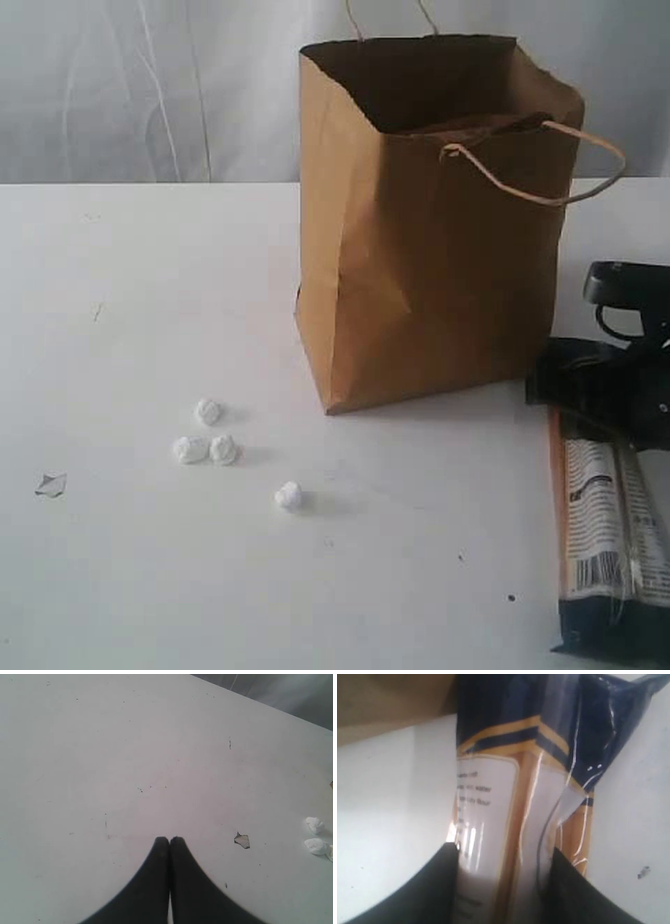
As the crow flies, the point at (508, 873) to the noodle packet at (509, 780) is 28 mm.
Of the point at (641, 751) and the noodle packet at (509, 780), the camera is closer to the noodle packet at (509, 780).
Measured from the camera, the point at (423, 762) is 137 mm away.
